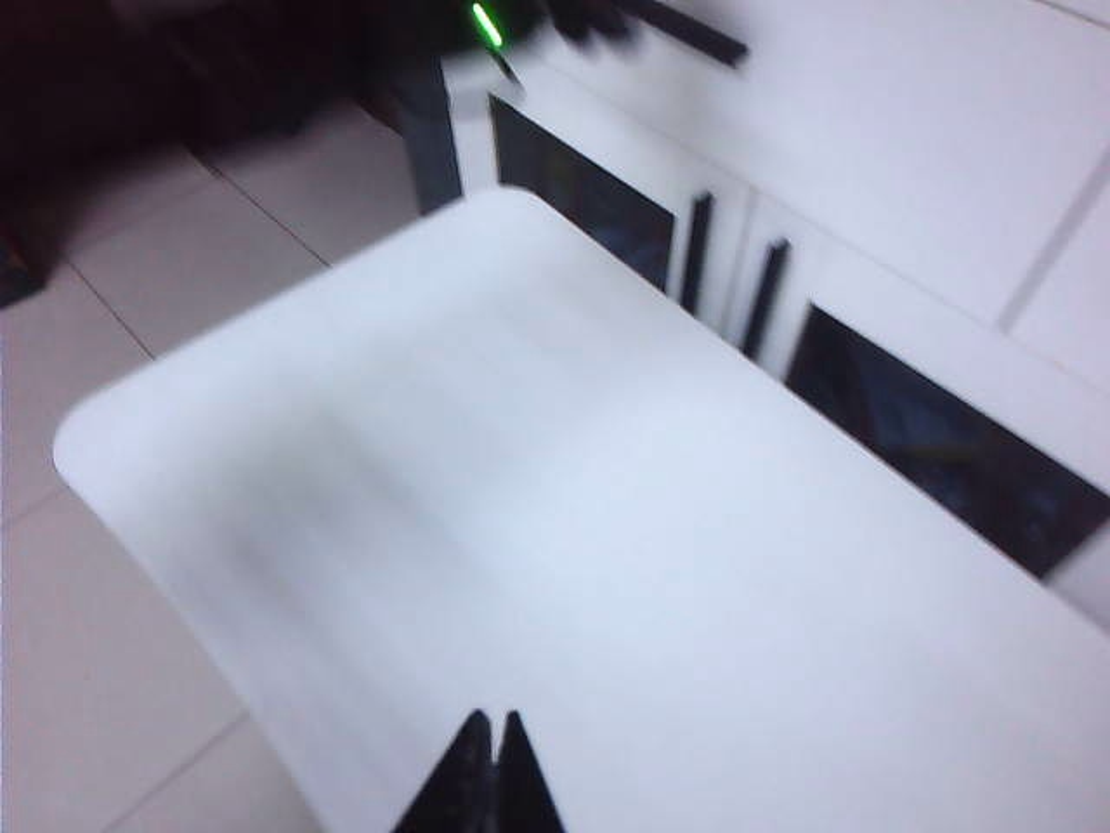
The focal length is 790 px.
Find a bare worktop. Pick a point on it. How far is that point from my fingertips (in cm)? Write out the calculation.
Where the fingertips would meet: pixel (491, 721), depth ≈ 9.6 cm
Bare worktop: pixel (573, 523), depth ≈ 56.5 cm
Ahead = object depth - fingertip depth = 56.5 - 9.6 = 46.9 cm
Right of the fingertips ≈ 1.5 cm
Down from the fingertips ≈ 4.1 cm
Distance = sqrt(ahead^2 + right^2 + down^2) = sqrt(46.9^2 + 1.5^2 + 4.1^2) = 47.1 cm
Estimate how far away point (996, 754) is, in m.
0.47
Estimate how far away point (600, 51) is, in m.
0.64
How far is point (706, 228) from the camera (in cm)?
65.7
